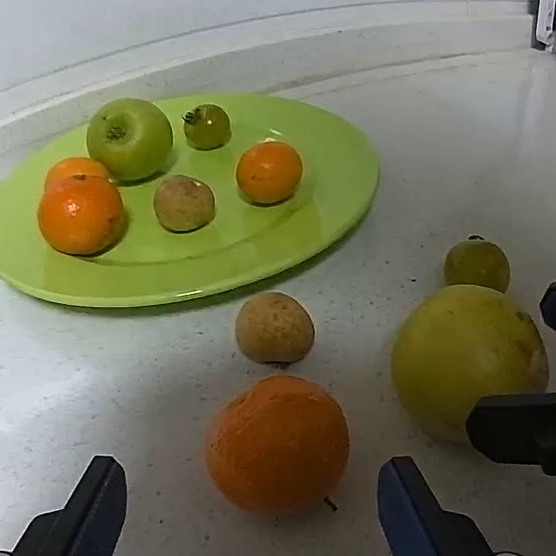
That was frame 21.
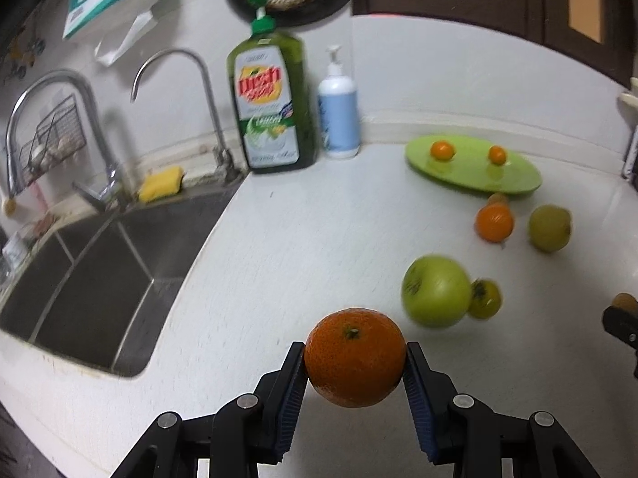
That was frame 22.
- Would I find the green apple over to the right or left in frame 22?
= right
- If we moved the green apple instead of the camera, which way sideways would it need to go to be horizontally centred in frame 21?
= right
